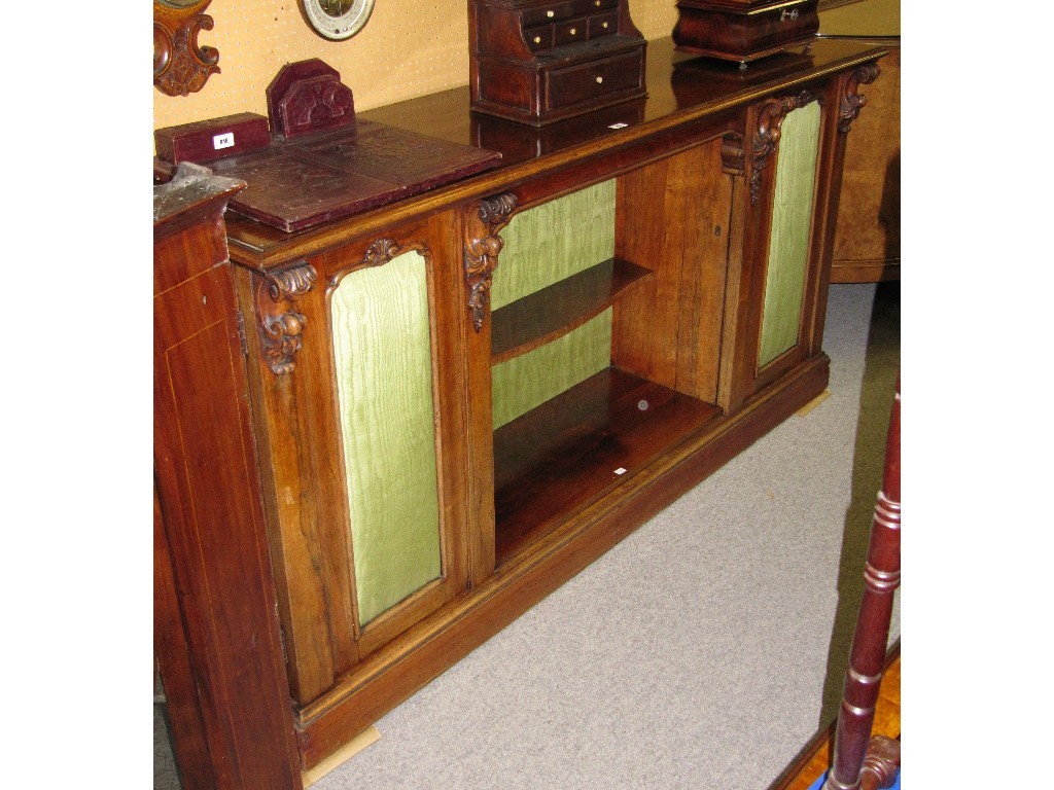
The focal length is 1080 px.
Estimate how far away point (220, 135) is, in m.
2.223
